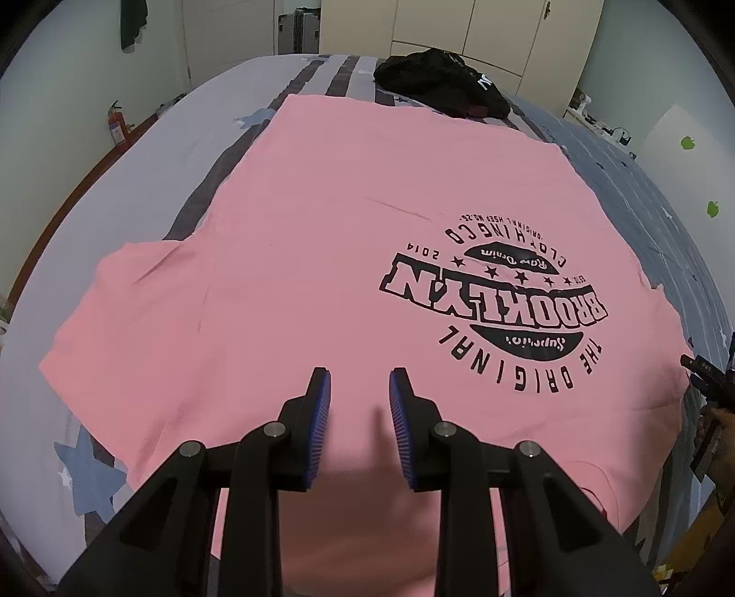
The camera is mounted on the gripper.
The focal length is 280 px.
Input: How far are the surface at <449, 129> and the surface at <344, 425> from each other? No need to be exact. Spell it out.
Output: Forty-eight centimetres
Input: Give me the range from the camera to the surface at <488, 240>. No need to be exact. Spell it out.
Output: Twenty-six centimetres
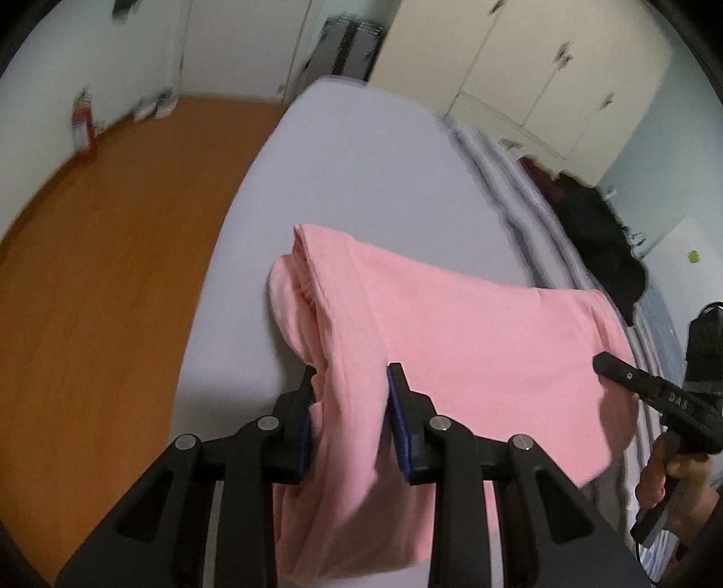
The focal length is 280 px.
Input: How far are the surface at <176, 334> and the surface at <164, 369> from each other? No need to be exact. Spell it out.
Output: Ten centimetres
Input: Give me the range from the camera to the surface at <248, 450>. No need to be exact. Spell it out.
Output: Six centimetres
